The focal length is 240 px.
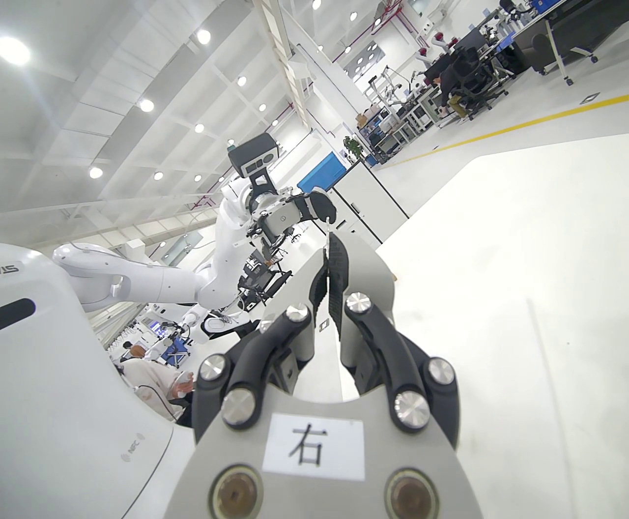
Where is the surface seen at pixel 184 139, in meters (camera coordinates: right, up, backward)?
(-2.746, 2.107, -4.632)

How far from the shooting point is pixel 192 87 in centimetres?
380.0

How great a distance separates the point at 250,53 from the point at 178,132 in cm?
196.9

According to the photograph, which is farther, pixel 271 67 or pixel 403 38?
pixel 403 38

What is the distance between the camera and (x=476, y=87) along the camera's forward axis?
3579mm

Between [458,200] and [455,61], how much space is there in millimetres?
4334

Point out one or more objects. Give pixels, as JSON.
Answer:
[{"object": "key", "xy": [327, 230]}]

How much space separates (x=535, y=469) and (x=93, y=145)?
4894 millimetres

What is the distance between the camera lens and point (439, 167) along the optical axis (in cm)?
318.5

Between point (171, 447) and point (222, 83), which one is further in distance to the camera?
point (222, 83)

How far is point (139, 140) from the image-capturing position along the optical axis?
378.0 cm

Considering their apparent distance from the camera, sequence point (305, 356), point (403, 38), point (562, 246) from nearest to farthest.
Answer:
point (305, 356), point (562, 246), point (403, 38)

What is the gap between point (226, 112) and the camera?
4.956 meters

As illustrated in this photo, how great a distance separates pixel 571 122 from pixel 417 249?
2.259 metres

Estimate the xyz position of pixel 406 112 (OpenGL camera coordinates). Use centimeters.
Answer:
(204.4, 307.0, -549.5)

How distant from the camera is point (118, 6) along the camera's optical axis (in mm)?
2122

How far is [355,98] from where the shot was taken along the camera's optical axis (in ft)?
15.718

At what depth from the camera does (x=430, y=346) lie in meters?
0.316
